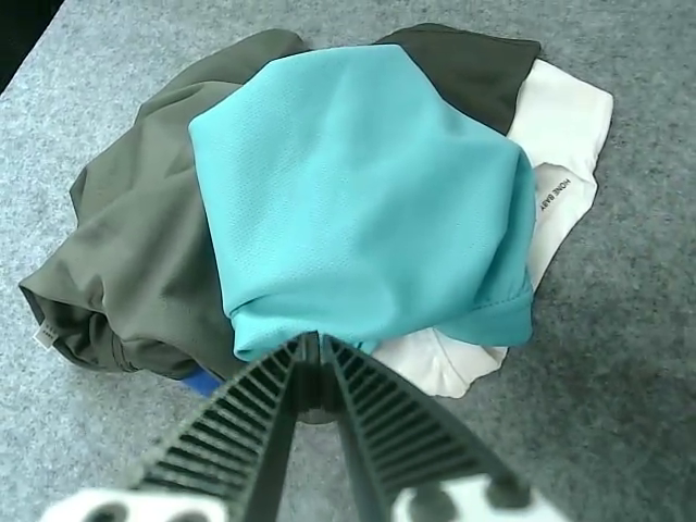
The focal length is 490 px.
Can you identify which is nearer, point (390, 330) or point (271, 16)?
point (390, 330)

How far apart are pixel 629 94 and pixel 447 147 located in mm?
178

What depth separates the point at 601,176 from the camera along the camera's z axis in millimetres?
301

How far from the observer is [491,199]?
0.213 meters

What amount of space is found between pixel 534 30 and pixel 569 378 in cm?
23.9

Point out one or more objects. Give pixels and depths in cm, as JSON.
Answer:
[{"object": "teal shirt", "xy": [359, 196], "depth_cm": 20.8}, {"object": "olive shirt", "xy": [141, 228], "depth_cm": 24.0}, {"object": "white shirt", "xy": [560, 141], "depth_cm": 29.6}]

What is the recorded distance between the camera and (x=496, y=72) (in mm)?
308

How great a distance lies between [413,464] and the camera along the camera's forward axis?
0.086 metres

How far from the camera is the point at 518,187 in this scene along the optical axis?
9.27 inches

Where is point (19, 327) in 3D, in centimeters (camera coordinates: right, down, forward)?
(-22.1, 4.4, 33.1)

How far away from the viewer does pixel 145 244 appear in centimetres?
23.9

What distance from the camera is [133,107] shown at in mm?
383

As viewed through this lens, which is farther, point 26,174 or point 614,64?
point 26,174

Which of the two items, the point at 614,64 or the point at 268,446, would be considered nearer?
the point at 268,446

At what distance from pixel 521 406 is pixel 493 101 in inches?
7.21

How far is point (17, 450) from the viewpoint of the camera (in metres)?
0.302

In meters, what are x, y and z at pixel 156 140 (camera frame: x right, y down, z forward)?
(-0.116, -0.074, 0.299)

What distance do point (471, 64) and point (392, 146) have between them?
135 mm
